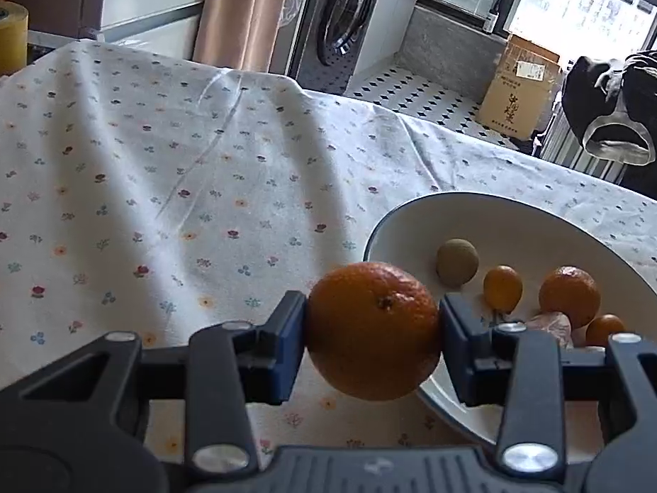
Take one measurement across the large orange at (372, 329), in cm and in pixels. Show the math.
Real size ≈ 3.5 cm
Edge pixels: (372, 262), (372, 400)
Apparent size = 400 - 262 = 138 px
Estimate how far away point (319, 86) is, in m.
2.00
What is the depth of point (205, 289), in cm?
25.9
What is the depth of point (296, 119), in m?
0.43
